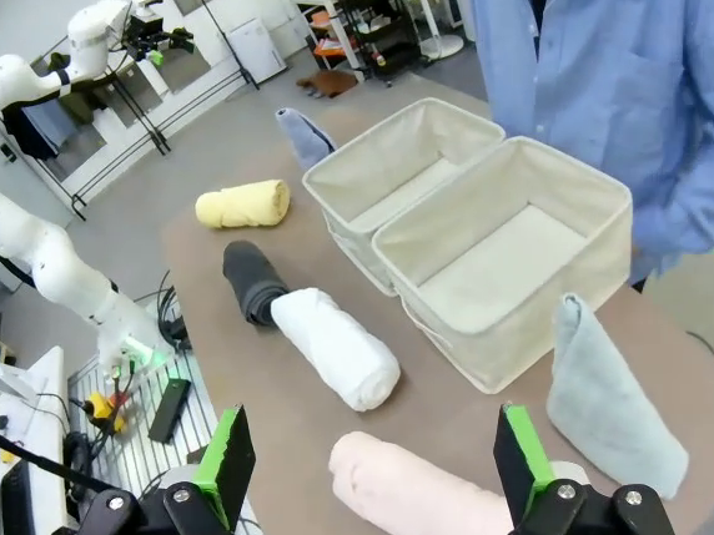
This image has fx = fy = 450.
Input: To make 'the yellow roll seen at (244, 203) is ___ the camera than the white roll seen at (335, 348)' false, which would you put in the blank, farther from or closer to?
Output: closer to
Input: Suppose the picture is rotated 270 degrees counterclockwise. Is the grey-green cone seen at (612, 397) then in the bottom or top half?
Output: bottom
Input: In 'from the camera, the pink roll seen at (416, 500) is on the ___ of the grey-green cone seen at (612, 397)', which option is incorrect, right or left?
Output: right
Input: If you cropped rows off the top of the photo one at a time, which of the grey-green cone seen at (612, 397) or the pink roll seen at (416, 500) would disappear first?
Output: the grey-green cone
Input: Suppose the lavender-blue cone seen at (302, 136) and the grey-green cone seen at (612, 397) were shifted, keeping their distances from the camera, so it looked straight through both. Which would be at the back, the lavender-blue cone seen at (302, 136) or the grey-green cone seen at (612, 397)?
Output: the lavender-blue cone
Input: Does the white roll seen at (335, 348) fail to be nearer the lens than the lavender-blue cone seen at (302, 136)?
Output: no
